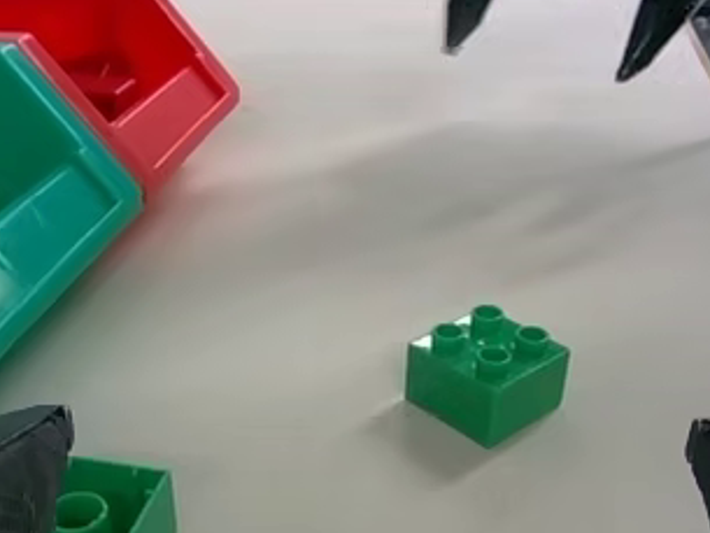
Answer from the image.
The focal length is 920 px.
> is point column 292, row 431 nearer to camera compared to point column 275, row 212
(Y/N)
Y
> What's the depth of point column 226, row 482 in this frame?
0.228 m
> Is point column 375, row 394 more than 0.11 m from where the picture was taken? (Y/N)
Y
> So how far away from us is point column 550, row 215 in this picture?
0.373 m
